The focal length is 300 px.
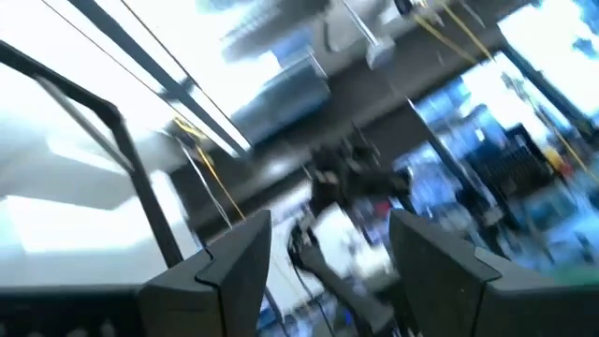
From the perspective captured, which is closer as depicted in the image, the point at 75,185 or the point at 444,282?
the point at 444,282

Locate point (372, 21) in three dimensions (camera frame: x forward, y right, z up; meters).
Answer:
(2.631, 0.581, 1.288)

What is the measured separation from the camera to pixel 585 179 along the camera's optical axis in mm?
2446

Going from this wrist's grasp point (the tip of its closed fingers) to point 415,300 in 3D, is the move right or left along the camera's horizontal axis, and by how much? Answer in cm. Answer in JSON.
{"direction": "right", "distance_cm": 2.1}

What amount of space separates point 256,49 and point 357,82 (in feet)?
3.568

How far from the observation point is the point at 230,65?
91.51 inches

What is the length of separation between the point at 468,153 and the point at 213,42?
229.2 cm

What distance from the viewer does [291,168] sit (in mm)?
3069

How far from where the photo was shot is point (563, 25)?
2596 millimetres

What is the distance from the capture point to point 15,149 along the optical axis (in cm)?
157.3

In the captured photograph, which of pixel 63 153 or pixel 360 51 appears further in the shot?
pixel 360 51

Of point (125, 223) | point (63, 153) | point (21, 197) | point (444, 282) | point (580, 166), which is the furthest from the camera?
point (580, 166)

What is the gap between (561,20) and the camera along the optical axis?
2604mm

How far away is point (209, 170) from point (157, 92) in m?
1.467

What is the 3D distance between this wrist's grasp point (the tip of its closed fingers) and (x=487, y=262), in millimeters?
52

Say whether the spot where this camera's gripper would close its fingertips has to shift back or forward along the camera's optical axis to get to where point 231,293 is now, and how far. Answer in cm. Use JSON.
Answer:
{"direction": "back", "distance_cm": 4.5}

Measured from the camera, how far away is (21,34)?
49.54 inches

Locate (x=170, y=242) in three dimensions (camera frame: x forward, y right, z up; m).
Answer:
(0.722, -0.322, -0.177)

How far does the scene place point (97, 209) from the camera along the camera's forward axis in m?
1.890

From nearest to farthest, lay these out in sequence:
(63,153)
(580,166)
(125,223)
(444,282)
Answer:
(444,282) < (63,153) < (125,223) < (580,166)

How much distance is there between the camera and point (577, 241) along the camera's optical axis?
2.443m

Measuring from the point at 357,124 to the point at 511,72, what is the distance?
1415 mm

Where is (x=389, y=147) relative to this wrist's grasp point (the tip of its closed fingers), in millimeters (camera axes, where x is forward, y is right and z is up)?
(2776, 792, 223)

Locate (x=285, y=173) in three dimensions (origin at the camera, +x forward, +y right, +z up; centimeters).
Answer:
(308.0, -19.6, -4.8)

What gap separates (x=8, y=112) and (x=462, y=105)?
318.0cm

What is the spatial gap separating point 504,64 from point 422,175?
1222 mm

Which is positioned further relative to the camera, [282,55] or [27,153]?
[282,55]
